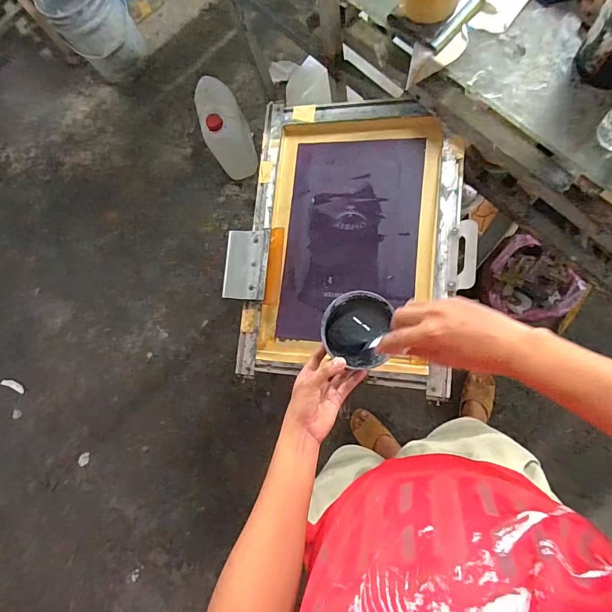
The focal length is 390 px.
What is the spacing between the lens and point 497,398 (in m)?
1.281

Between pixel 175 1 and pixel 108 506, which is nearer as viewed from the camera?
pixel 108 506

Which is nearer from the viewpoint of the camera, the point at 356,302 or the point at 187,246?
the point at 356,302

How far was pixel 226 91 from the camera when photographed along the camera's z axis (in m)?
1.308

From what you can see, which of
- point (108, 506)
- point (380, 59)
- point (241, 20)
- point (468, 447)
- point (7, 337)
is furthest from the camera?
point (7, 337)

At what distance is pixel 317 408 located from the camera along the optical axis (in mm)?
541

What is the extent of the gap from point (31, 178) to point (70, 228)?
0.868ft

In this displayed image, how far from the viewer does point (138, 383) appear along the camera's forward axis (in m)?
1.456

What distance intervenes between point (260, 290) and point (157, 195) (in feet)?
3.685

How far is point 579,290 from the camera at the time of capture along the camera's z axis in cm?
102.2

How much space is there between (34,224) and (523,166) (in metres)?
1.807

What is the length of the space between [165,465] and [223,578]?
110.1 centimetres

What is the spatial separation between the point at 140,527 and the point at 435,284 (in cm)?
132.5

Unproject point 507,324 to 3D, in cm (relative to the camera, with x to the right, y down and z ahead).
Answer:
(20.3, 1.8, 39.1)

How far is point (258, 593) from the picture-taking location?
1.287 ft

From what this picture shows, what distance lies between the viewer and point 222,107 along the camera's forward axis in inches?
50.26

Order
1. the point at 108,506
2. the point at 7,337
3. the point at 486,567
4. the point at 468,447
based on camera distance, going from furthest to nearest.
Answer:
the point at 7,337
the point at 108,506
the point at 468,447
the point at 486,567

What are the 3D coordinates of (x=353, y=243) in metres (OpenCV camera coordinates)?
(0.093, -0.120, 0.751)

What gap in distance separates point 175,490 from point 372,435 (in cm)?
72.5

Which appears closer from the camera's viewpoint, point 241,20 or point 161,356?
point 241,20

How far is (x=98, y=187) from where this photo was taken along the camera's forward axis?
168.7cm

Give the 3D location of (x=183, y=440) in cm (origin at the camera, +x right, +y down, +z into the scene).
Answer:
(-44.1, 48.3, 139.5)

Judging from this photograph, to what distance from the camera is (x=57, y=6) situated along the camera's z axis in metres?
1.402
